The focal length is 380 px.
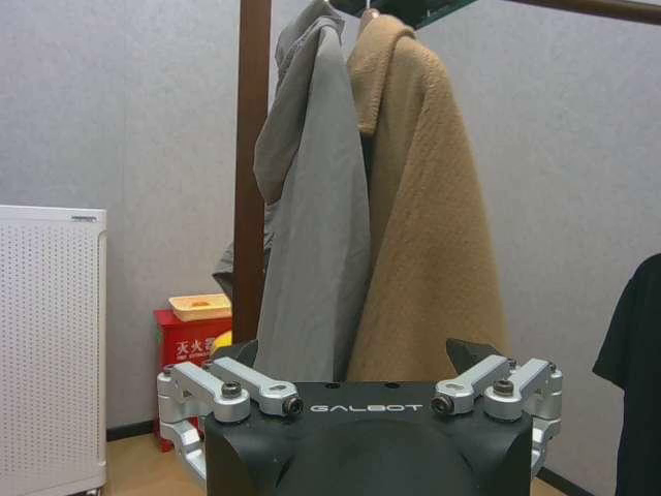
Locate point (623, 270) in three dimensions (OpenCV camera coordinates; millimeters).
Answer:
(1065, 91, 1304)

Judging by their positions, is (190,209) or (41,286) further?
(190,209)

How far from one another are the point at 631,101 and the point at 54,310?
1.994 metres

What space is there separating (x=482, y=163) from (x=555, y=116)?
1.095 feet

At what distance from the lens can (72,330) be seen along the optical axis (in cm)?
111.0

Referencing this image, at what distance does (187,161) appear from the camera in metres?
1.529

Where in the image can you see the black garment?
[632,383]

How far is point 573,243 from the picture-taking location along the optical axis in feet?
4.692

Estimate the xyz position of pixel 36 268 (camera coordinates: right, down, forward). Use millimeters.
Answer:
(-806, 67, 1042)

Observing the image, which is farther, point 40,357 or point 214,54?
point 214,54

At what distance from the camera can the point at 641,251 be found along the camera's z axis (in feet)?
4.141

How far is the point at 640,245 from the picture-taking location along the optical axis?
126.7 cm

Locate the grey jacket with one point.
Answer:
[311, 217]

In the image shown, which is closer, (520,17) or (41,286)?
(41,286)

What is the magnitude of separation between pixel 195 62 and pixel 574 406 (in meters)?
2.033

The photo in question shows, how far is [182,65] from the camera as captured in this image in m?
1.490

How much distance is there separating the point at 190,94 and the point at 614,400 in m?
1.976

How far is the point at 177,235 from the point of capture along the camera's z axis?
1.540 meters

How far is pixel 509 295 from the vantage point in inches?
64.06
